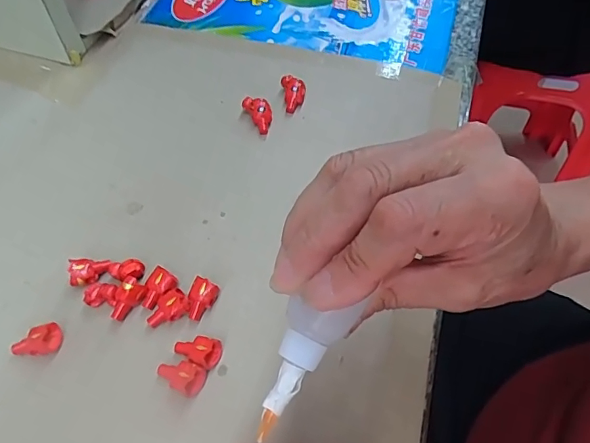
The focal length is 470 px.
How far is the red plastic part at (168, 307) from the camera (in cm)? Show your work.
Endpoints: (147, 322), (186, 296)
Real span ~ 2.9 cm
Span in pixels = sqrt((186 - 147)**2 + (322 - 296)**2) = 47 px
Distance = focal length * real span / span in pixels = 470 * 2.9 / 47 = 29.0 cm
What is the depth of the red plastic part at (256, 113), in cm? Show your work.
Endpoints: (244, 98), (268, 132)
Real span ~ 3.4 cm
Span in pixels = sqrt((268 - 244)**2 + (132 - 98)**2) = 42 px
Distance = focal length * real span / span in pixels = 470 * 3.4 / 42 = 38.0 cm
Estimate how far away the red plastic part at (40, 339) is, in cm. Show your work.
Endpoints: (10, 346), (63, 336)
Real span ~ 3.1 cm
Span in pixels = sqrt((63 - 10)**2 + (346 - 336)**2) = 54 px
Distance = focal length * real span / span in pixels = 470 * 3.1 / 54 = 27.0 cm
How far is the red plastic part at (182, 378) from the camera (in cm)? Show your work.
Endpoints: (160, 364), (202, 388)
Real span ~ 2.7 cm
Span in pixels = sqrt((202 - 160)**2 + (388 - 364)**2) = 48 px
Distance = focal length * real span / span in pixels = 470 * 2.7 / 48 = 26.4 cm
